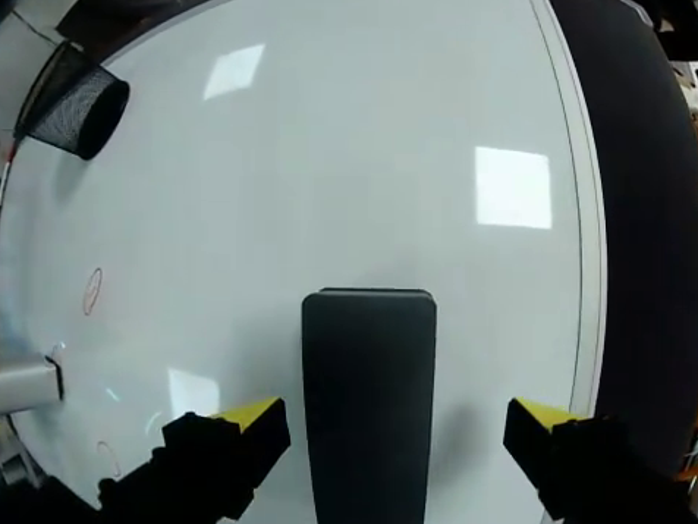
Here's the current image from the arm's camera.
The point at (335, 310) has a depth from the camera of 10.5 centimeters.
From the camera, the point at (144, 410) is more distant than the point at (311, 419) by 6.3 centimeters.
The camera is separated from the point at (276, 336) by 15.0 centimeters.
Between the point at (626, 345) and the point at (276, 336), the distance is 19.3 centimeters.
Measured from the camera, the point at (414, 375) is 9.9 centimeters away.
